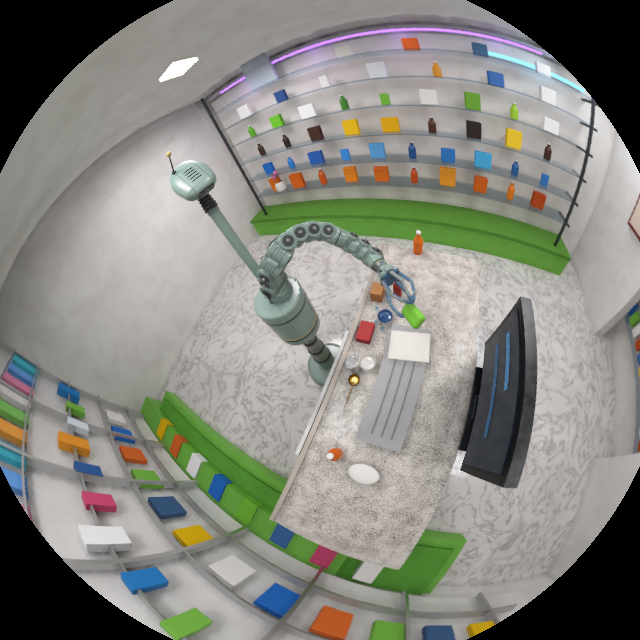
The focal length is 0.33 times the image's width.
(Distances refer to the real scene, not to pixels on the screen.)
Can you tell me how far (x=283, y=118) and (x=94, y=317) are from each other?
3940mm

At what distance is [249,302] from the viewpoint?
10.464 feet

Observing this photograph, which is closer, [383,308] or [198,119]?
[383,308]

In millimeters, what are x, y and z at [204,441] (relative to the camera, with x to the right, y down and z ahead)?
(-1368, 1439, 1965)

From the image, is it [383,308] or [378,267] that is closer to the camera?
[378,267]

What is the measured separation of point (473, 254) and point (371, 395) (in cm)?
273.3

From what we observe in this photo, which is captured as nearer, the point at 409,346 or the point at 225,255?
the point at 409,346

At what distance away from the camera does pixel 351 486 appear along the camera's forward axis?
86.9 cm

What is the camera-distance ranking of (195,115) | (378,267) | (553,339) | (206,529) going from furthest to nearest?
1. (195,115)
2. (553,339)
3. (206,529)
4. (378,267)

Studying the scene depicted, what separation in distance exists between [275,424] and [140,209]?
343.7 centimetres

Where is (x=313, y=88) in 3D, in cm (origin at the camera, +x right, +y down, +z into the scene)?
(-8.7, -308.5, 160.2)

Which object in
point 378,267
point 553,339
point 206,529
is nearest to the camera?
point 378,267

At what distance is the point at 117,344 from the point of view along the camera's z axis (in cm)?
207.4

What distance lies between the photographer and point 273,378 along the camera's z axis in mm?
2401

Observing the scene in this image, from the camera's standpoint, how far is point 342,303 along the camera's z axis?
2655 millimetres

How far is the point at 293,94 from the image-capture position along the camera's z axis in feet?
5.69

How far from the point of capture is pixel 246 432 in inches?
83.90

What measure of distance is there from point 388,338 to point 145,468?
103.01 inches

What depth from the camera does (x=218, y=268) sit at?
3.60m

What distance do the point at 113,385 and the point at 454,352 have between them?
161.73 inches

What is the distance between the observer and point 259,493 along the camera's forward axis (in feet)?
5.02

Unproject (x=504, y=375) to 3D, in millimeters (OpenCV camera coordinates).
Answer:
(739, 222, 602)

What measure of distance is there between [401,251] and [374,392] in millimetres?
1128
